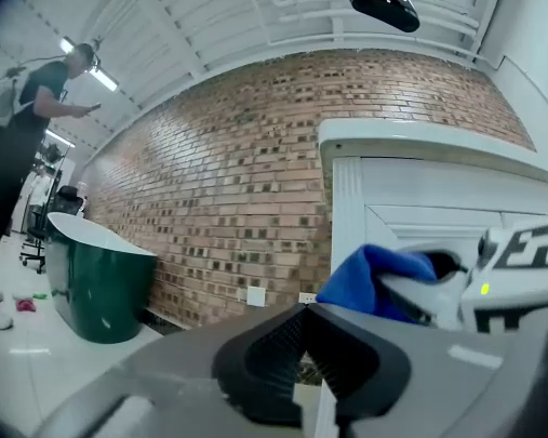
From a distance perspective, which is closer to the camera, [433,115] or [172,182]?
[433,115]

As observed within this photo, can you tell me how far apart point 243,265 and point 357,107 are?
3.668ft

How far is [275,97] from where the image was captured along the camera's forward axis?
1.059m

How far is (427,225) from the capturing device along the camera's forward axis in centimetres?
18.3

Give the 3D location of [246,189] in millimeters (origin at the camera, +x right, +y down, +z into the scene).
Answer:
(-150, -160, 897)

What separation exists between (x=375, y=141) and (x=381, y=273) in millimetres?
195

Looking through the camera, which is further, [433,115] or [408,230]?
[433,115]

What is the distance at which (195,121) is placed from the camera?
1338mm

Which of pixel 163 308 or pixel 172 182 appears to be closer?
pixel 163 308

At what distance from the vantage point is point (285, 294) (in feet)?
2.212

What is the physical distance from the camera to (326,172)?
0.999 ft

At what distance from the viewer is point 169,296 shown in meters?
0.907

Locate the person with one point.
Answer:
(19, 145)

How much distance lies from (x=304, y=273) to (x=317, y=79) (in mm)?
1344

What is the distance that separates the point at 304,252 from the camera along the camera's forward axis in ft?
2.287

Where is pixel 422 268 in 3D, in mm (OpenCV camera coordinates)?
(146, 51, 119)

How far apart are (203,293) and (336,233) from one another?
0.852 m

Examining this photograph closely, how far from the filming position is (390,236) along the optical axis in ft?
0.659
